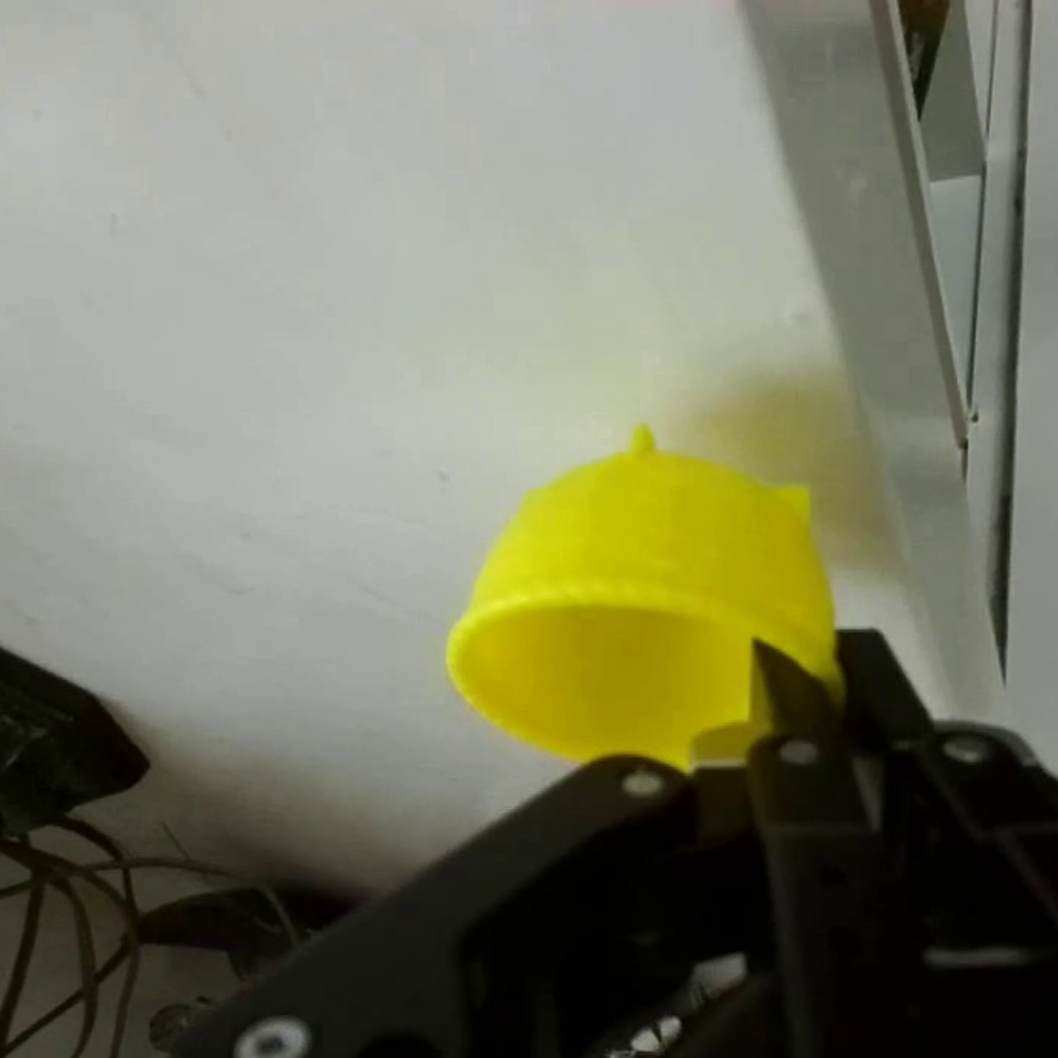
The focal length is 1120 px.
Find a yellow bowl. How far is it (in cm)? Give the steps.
Position in the image: (653, 569)
Edge pixels: (493, 550), (841, 683)
Size in pixels = √((841 − 493)² + (683 − 550)²) = 373 px
True size ≈ 5.0 cm
Distance from the camera = focal length × true size / size in pixels = 1120 × 5.0 / 373 = 15.0 cm
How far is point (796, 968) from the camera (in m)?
0.09
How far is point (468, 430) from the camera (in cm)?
19.6
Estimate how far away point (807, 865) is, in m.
0.10
